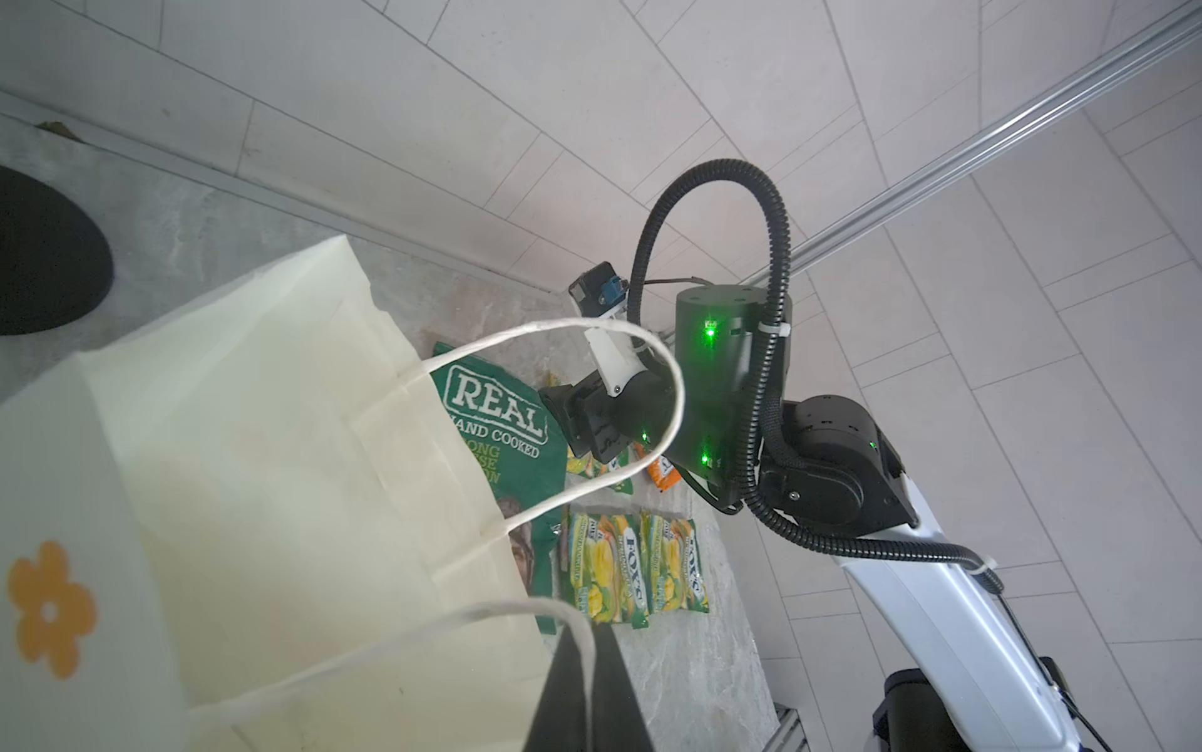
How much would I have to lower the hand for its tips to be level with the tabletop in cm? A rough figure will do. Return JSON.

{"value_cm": 32}

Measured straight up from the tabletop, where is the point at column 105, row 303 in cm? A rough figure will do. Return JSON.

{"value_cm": 0}

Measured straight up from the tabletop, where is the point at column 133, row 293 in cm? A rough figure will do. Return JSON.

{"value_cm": 0}

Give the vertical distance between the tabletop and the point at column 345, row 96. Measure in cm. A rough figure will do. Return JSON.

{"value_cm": 11}

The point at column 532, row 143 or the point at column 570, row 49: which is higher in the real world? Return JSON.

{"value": "point at column 570, row 49"}

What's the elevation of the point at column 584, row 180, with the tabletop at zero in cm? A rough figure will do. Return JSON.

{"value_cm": 17}

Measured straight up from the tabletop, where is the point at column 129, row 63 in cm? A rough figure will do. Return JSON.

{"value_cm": 5}

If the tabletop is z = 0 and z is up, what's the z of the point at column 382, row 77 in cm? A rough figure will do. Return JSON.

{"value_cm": 15}

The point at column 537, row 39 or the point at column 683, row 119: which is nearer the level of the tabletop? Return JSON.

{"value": "point at column 537, row 39"}

